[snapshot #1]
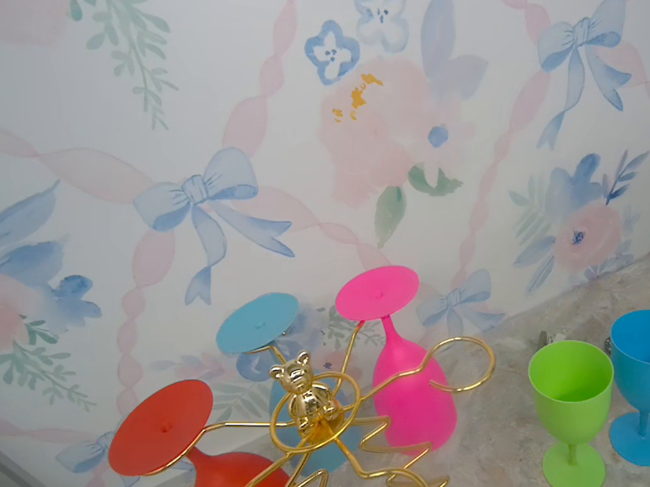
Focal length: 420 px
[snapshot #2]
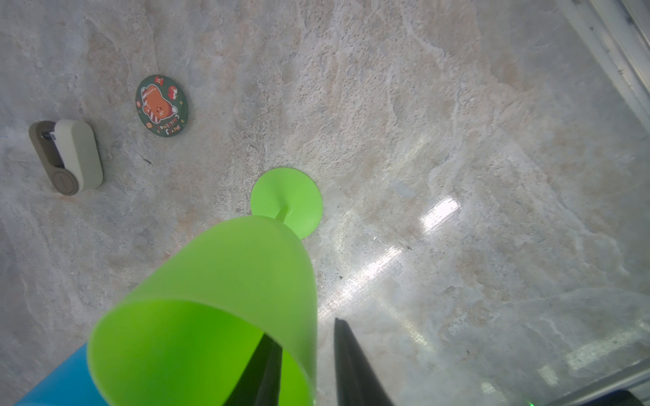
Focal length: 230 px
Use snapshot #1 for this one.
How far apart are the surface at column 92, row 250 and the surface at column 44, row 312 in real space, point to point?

Straight line: 9.8 cm.

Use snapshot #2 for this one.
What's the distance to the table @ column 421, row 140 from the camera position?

Close to 20.1 cm.

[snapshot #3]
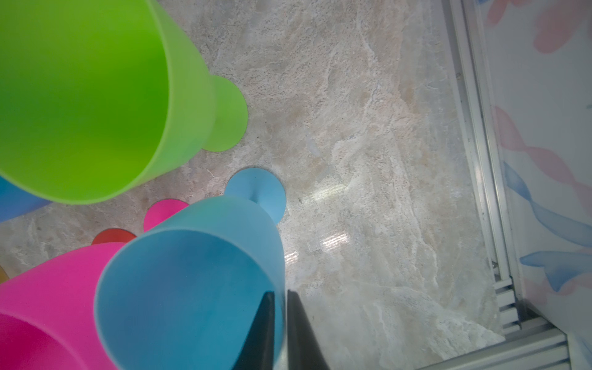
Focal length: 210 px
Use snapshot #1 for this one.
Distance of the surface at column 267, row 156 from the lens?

Somewhere near 58.5 cm.

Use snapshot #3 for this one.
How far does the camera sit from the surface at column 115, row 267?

I'd say 8.4 cm.

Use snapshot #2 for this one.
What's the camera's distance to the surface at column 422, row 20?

The camera is 17.2 cm from the surface at column 422, row 20.

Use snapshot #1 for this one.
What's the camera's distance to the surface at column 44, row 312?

Depth: 61.1 cm.

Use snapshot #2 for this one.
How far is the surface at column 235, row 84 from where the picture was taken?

20.1 cm.

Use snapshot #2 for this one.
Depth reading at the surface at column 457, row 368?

Looks like 28.6 cm.

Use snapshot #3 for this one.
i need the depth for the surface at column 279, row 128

23.2 cm, roughly.

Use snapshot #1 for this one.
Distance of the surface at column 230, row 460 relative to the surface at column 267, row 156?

34.9 cm or so.

